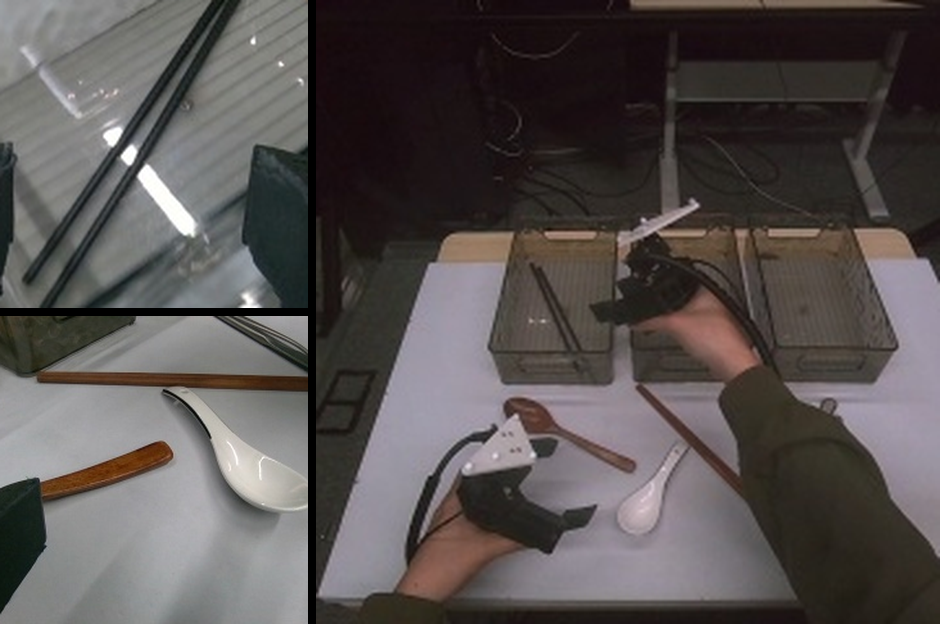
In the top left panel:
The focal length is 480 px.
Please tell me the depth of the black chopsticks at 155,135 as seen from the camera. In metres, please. Around 0.25 metres.
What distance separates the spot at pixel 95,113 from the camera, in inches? 10 inches, roughly.
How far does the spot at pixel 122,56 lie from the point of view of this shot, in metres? 0.28 metres.
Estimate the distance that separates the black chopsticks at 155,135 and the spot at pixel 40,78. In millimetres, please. Approximately 79 millimetres.
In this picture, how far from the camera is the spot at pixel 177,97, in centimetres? It's 26 centimetres away.
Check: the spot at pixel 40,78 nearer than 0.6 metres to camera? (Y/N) Y
